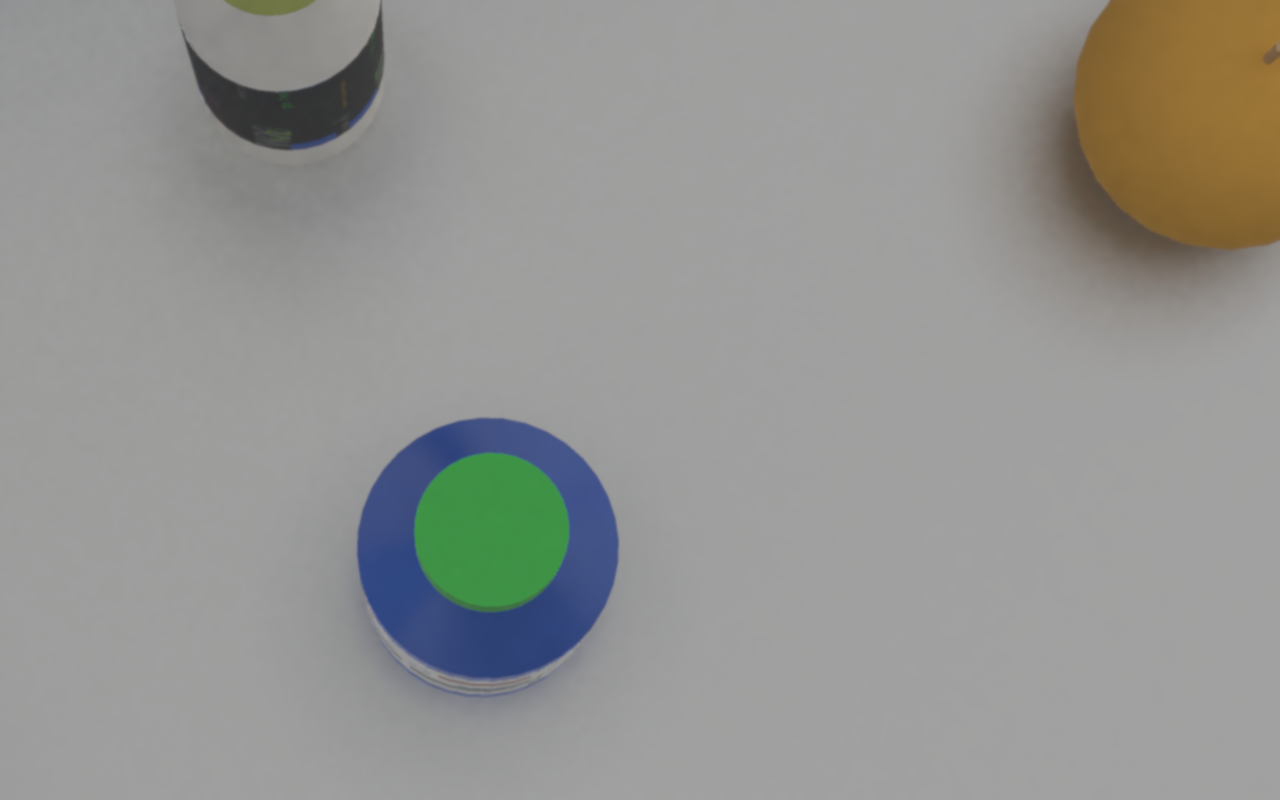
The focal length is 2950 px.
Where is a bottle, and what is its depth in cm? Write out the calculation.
Pixel: (486, 555)
Edge pixels: (360, 575), (618, 538)
Size in the image = √((618 − 360)² + (575 − 538)²) = 261 px
Physical size ≈ 5.3 cm
Distance = focal length × physical size ÷ size in the image = 2950 × 5.3 ÷ 261 = 59.9 cm
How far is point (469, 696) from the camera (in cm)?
67.4
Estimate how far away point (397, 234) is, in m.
0.69
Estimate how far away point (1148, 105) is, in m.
0.65
